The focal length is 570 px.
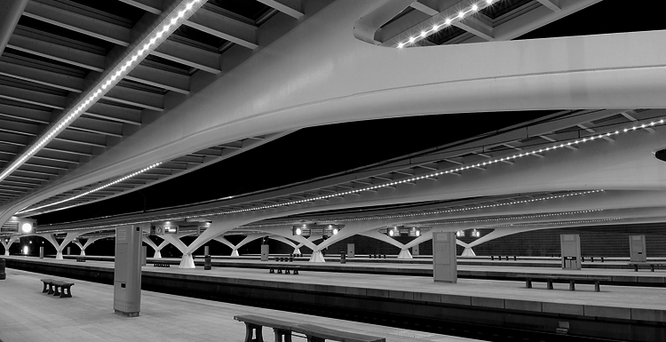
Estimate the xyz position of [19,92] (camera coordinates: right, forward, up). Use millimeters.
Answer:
(-5339, 9606, 1330)

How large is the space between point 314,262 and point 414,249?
19.9 m

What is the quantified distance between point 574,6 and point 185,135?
245 inches

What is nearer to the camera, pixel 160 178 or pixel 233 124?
pixel 233 124

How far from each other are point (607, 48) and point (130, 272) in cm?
1133

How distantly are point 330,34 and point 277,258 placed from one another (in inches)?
2536

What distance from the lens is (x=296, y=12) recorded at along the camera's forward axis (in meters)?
6.62

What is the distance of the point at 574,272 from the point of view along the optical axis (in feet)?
96.3

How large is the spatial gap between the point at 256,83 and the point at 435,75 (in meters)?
2.84

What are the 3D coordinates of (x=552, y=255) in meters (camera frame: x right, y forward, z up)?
(20.30, 53.09, -7.77)

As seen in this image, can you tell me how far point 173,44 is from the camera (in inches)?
312

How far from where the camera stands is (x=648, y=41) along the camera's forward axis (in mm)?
4943

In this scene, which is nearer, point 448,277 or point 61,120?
point 61,120

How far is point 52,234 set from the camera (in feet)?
256

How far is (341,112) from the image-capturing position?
670 cm

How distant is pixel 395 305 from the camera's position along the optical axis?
21.2m

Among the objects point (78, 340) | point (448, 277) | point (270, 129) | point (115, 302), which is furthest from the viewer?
point (448, 277)

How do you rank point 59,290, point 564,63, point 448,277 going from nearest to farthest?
1. point 564,63
2. point 59,290
3. point 448,277

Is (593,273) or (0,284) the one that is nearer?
(0,284)

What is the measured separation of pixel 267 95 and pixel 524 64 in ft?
11.3

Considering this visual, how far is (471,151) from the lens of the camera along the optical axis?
633 inches

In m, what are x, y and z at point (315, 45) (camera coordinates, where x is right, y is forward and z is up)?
(-0.21, 6.75, 1.49)

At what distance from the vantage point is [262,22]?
300 inches
